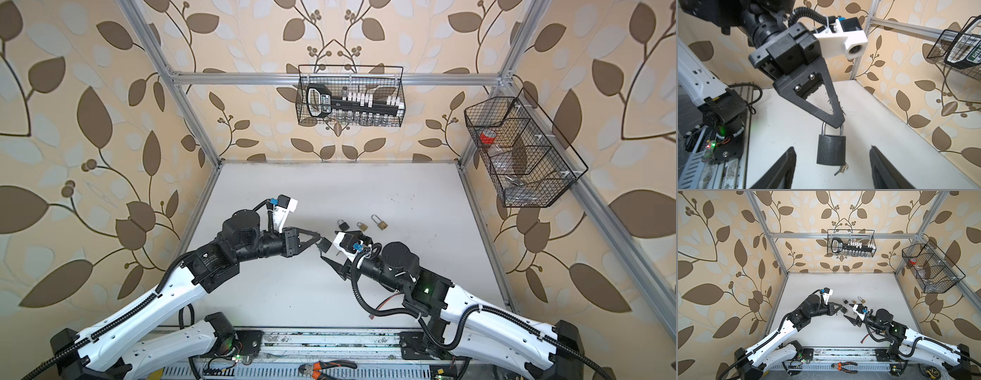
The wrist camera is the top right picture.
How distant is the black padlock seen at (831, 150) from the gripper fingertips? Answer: 2.3cm
